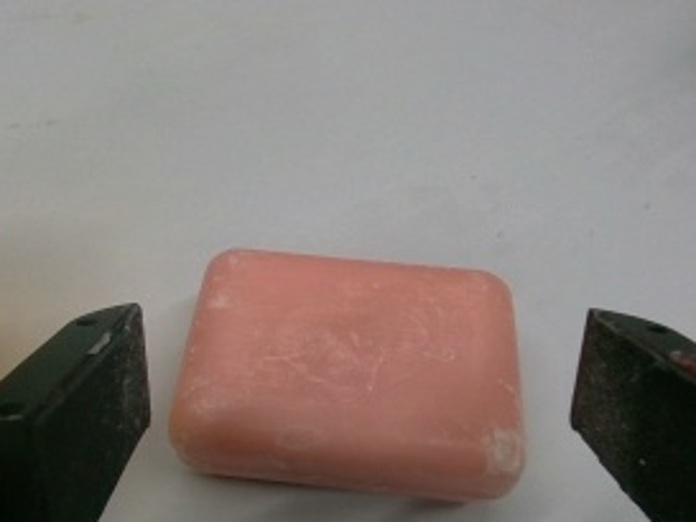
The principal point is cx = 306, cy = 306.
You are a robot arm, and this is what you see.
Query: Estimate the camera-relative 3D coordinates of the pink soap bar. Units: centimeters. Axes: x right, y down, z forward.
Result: 0.9, 1.6, 12.0
